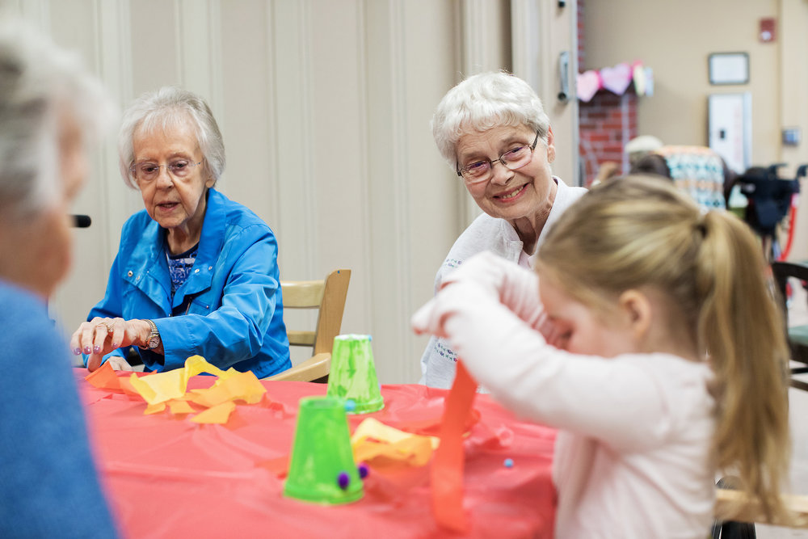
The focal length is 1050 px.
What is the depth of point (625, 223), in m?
1.008
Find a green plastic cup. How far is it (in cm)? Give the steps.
Location: (322, 455)
Endpoints: (319, 396), (326, 504)
Size in the image = √((326 − 319)² + (504 − 396)²) = 108 px
Real size ≈ 10.4 cm
Depth = focal length × real size ÷ size in the image = 1050 × 10.4 ÷ 108 = 101.1 cm
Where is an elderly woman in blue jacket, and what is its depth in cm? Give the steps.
Location: (187, 254)
Endpoints: (165, 87), (199, 354)
Size in the image = √((199 − 165)² + (354 − 87)²) = 269 px
Real size ≈ 44.4 cm
Depth = focal length × real size ÷ size in the image = 1050 × 44.4 ÷ 269 = 173.3 cm
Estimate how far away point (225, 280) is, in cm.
169.9
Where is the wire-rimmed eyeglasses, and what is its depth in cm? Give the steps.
Location: (505, 159)
Endpoints: (458, 175), (538, 141)
Size in the image = √((538 − 458)² + (175 − 141)²) = 87 px
Real size ≈ 13.7 cm
Depth = focal length × real size ÷ size in the image = 1050 × 13.7 ÷ 87 = 165.3 cm
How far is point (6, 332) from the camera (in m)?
0.847
